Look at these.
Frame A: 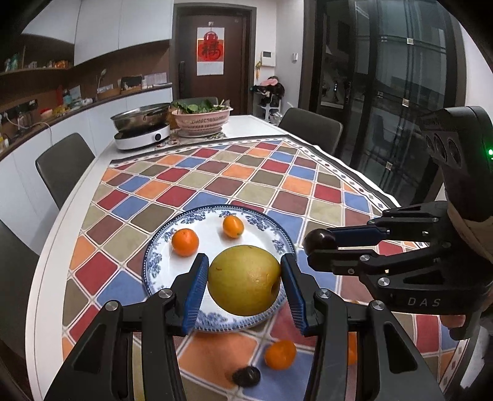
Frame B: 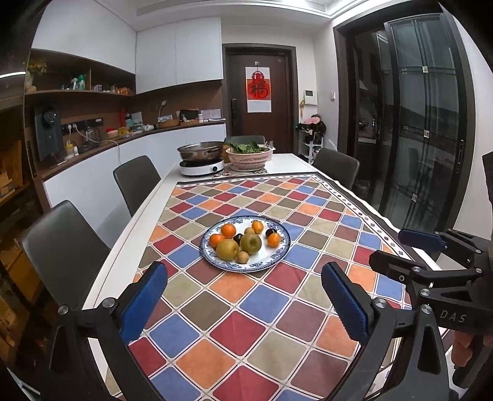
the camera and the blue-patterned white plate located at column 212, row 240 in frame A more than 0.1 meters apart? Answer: yes
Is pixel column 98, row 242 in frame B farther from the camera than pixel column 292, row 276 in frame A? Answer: yes
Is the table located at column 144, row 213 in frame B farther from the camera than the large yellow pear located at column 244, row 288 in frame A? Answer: yes
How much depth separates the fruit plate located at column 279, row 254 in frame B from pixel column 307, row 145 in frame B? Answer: around 1.852 meters
